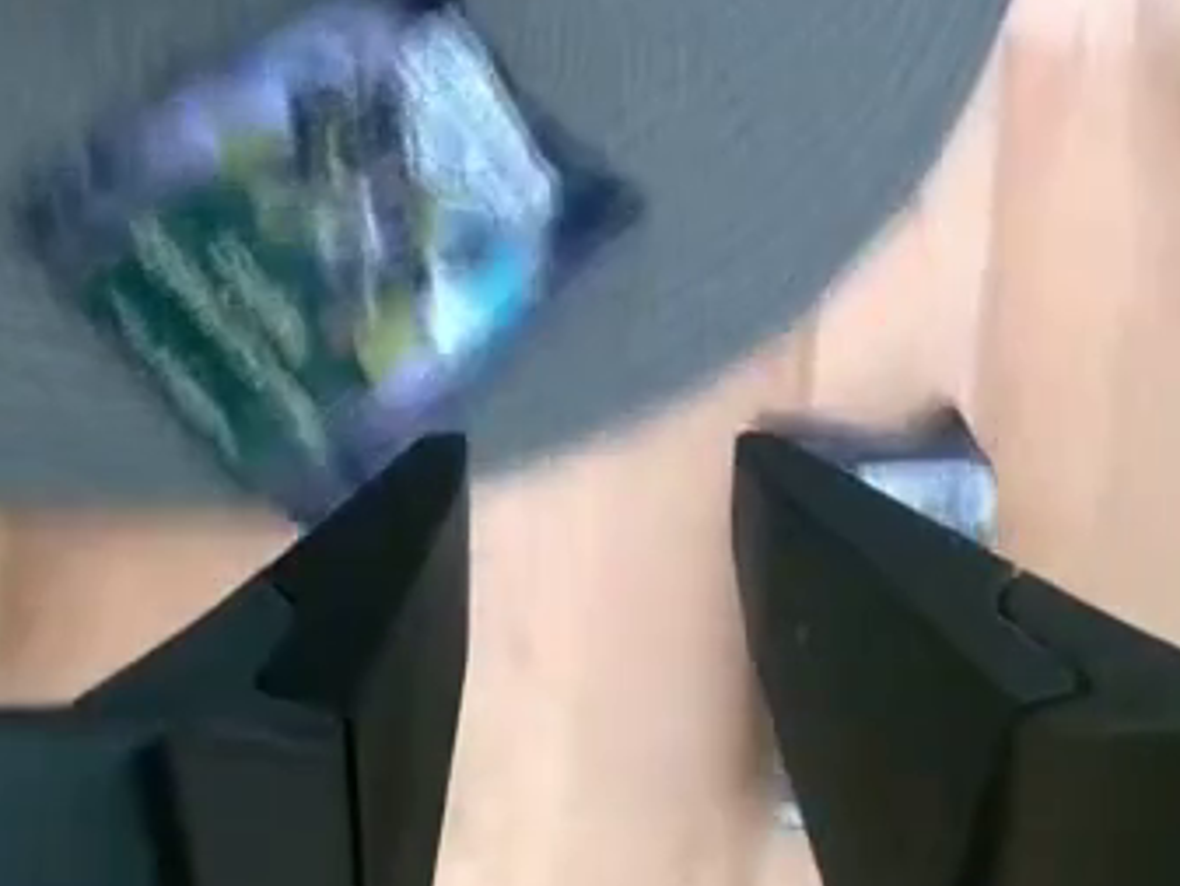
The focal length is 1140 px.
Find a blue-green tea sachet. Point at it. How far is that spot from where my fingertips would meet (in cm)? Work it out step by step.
Where the fingertips would meet: pixel (608, 492), depth ≈ 11.0 cm
Blue-green tea sachet: pixel (320, 257), depth ≈ 16.0 cm
Ahead = object depth - fingertip depth = 16.0 - 11.0 = 5.0 cm
Right of the fingertips ≈ -3.6 cm
Down from the fingertips ≈ -2.4 cm
Distance = sqrt(ahead^2 + right^2 + down^2) = sqrt(5.0^2 + (-3.6)^2 + (-2.4)^2) = 6.6 cm
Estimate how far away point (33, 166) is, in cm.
15.0
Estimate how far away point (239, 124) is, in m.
0.156
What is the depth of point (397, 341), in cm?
16.6
